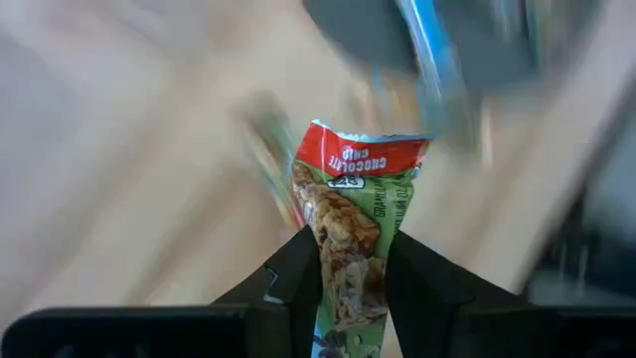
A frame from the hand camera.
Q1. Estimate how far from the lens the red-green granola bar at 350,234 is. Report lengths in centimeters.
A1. 8.8 cm

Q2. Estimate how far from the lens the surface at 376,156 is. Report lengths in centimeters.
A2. 9.1 cm

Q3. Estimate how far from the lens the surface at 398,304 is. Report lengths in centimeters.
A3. 8.5 cm

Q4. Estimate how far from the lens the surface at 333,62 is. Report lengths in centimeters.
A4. 29.2 cm

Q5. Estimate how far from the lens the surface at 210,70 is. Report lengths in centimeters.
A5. 26.6 cm

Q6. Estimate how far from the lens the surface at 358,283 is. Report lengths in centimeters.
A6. 9.1 cm

